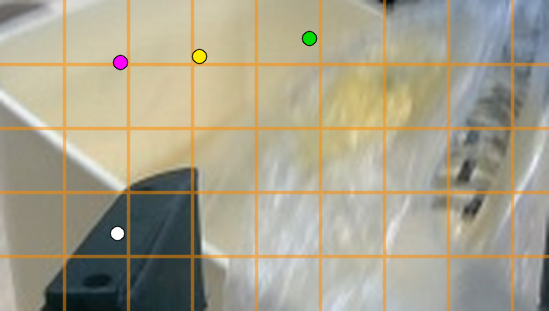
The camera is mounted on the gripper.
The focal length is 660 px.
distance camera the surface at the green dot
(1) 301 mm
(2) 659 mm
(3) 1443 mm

1

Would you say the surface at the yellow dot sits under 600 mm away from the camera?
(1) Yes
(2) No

1

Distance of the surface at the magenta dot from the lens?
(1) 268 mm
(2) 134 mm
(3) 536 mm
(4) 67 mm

1

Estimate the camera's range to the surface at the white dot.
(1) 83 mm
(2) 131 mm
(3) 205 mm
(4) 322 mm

1

